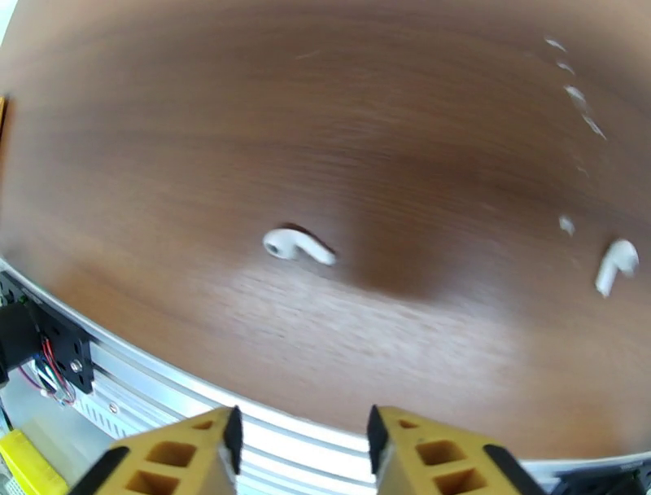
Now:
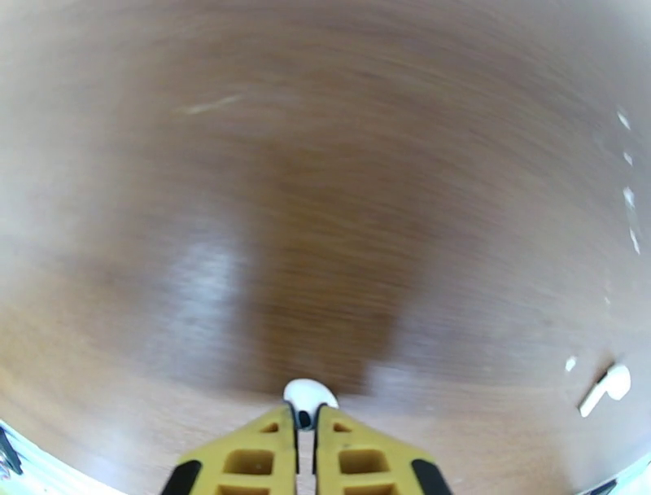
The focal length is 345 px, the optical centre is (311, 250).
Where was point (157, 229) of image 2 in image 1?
[276, 115]
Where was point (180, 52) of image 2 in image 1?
[289, 32]
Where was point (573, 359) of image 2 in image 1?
[566, 219]
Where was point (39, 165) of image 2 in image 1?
[200, 90]
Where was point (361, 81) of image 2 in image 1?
[377, 40]
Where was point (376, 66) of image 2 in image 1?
[383, 32]
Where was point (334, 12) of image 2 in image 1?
[361, 11]
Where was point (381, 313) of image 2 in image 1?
[402, 156]
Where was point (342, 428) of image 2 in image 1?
on the gripper
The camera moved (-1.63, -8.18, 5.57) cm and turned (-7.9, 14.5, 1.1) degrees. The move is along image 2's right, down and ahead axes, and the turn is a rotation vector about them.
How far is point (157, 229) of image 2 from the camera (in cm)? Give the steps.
Same point in image 1: (276, 115)
Lens distortion: too large to triangulate
Depth by eye: about 8.5 cm
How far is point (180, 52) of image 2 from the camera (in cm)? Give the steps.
Same point in image 1: (289, 32)
Lens distortion: too large to triangulate
Depth by eye: about 7.1 cm
